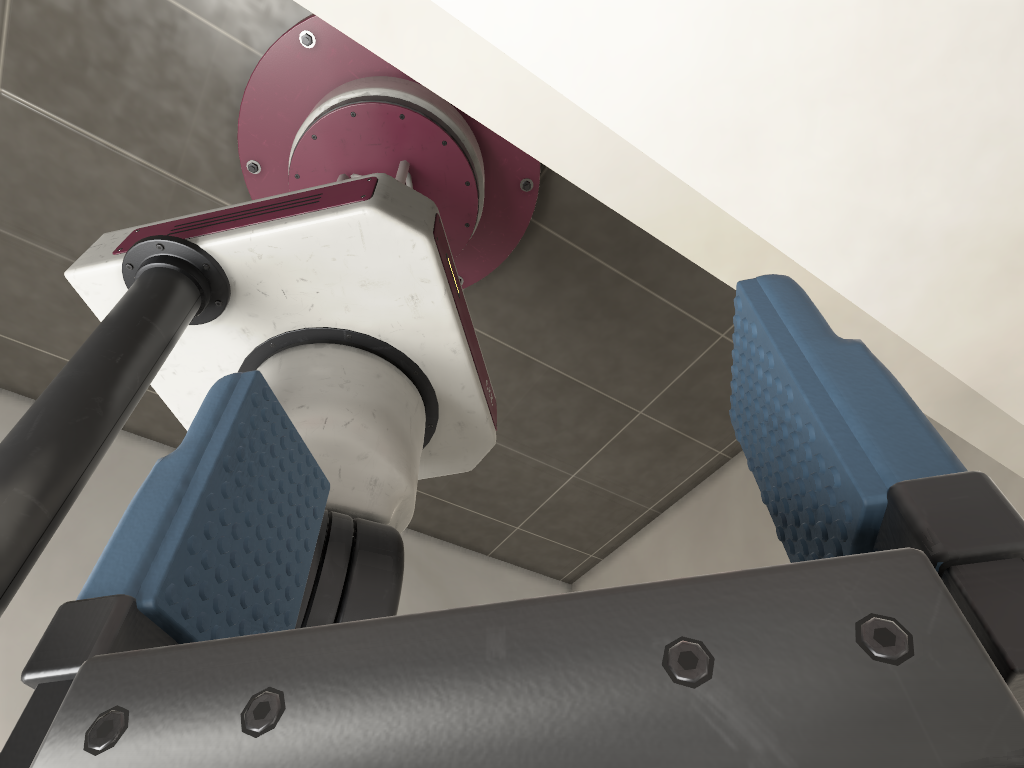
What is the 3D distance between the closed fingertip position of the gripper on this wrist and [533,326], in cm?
132.6

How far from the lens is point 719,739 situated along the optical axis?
5.3cm

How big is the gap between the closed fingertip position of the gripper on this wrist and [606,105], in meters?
0.296

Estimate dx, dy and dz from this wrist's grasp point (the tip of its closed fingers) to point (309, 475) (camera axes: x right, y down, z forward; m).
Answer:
(-0.044, 0.018, 0.006)

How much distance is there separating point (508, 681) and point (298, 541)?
8.1cm

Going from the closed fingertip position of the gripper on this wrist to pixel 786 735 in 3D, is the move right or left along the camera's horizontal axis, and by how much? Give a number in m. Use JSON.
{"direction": "right", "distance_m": 0.024}

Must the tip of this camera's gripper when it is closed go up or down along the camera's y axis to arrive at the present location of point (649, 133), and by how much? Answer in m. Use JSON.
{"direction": "up", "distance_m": 0.158}

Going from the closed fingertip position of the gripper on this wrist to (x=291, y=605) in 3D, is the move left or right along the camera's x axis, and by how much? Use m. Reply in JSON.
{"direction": "left", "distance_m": 0.043}

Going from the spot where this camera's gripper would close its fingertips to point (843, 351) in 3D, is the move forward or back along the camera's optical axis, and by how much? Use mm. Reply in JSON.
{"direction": "back", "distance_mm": 38}

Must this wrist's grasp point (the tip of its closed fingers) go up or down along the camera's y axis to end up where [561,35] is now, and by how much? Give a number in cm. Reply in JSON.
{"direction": "up", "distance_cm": 19.7}

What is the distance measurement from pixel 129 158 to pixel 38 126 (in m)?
0.153

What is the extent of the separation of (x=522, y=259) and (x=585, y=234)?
0.476 ft

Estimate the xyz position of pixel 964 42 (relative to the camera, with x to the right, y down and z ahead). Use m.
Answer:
(0.259, -0.196, 0.350)

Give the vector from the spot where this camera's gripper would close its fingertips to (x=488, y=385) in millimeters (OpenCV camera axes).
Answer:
(-26, -1, 578)

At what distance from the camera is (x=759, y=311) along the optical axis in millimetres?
105

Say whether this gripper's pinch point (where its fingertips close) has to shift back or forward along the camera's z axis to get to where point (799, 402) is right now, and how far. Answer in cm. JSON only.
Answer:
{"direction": "back", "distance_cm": 4.0}

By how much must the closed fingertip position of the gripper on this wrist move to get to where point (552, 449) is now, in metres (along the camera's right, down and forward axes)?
(0.116, 0.183, 1.596)

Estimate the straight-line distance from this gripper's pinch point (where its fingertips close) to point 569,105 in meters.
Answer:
0.292

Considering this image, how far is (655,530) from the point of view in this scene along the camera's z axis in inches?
75.92

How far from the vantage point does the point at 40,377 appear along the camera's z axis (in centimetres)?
150.5
